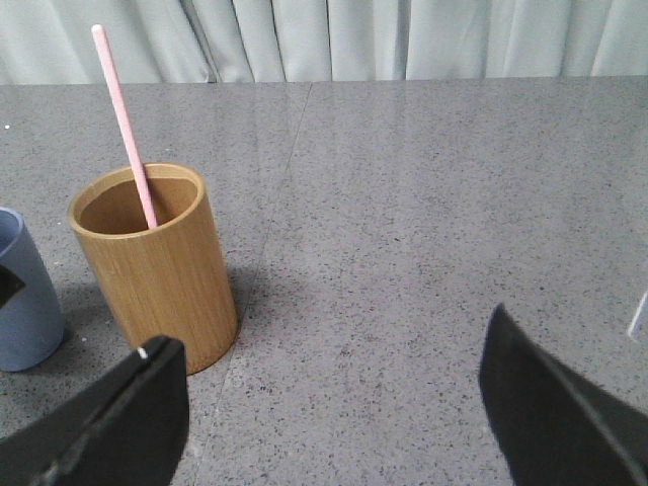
Operator: Lining up with the pale pink chopstick — what's the left/right and up/down move for the gripper, in millimeters? Return JSON. Positive means right and down.
Robot: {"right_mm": -140, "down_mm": -75}
Operator: Current distance from fingertips to the bamboo holder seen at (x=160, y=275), in millimeters? Return JSON.
Robot: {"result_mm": 209}
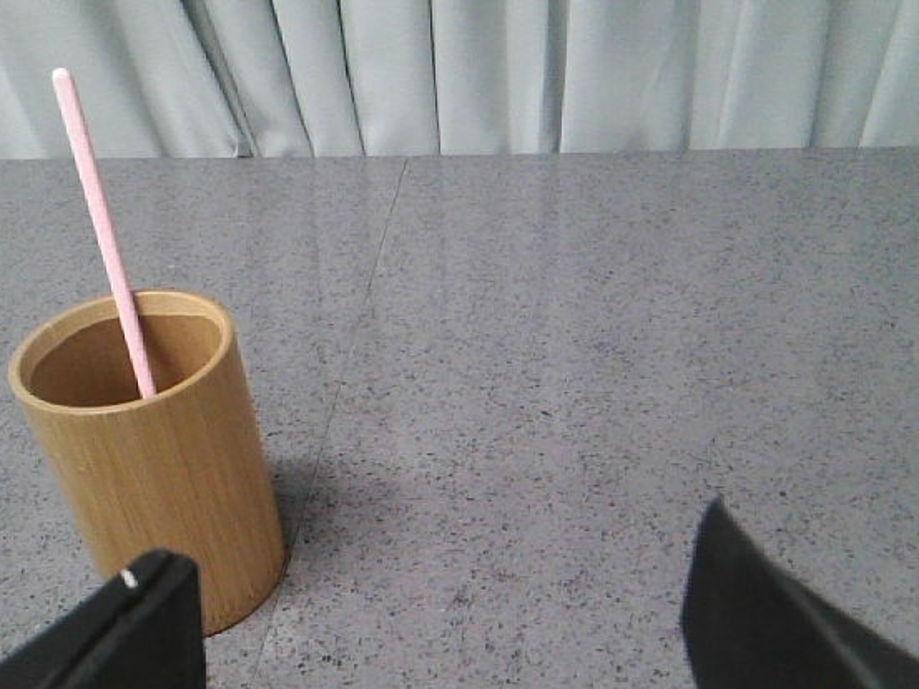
Operator: Lining up with the pale pink chopstick — what's the left/right and up/down move for the gripper, in millimeters? Return JSON. Use signs: + is right and down.
Robot: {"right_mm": -142, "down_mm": -67}
Operator: Current distance from fingertips to the bamboo holder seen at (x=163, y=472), in millimeters? Return JSON.
Robot: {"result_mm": 210}
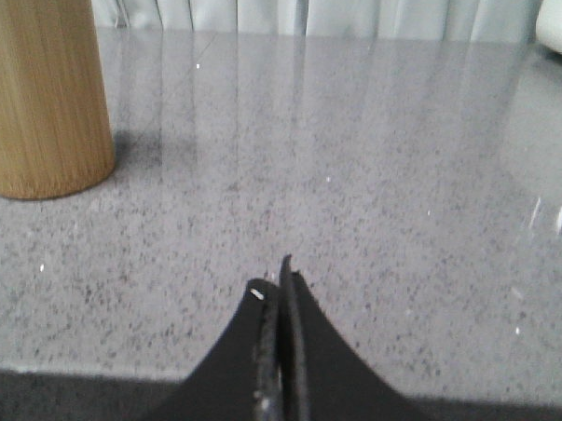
Operator: Lining up with the bamboo holder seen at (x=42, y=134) — what's the left/right and up/down move for the gripper, in millimeters? Return JSON. Positive means right and down.
Robot: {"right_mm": -134, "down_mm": -6}
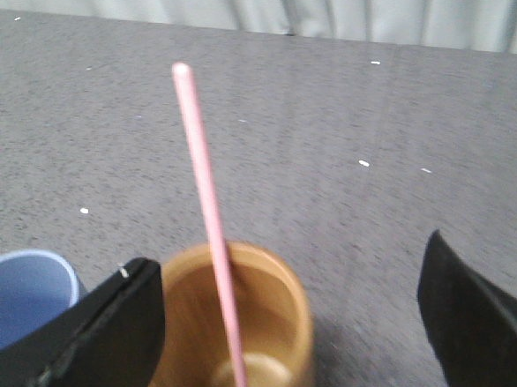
Operator: Lining up with the pale pink chopstick — what's the left/right and up/down move for the gripper, in millimeters? Return JSON. Use signs: + is right and down.
Robot: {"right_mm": -46, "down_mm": -41}
